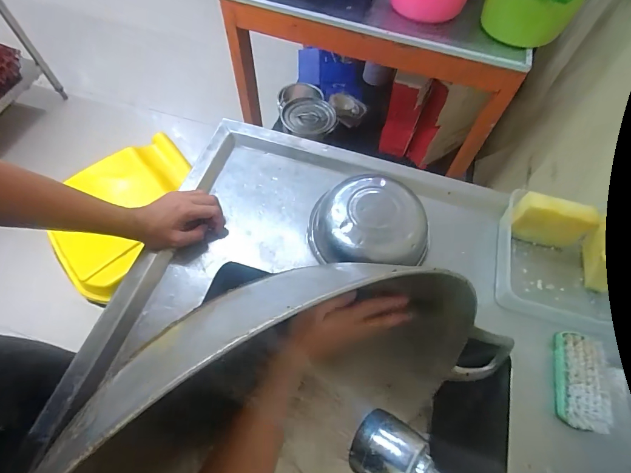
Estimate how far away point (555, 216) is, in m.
0.540
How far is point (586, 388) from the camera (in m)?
0.468
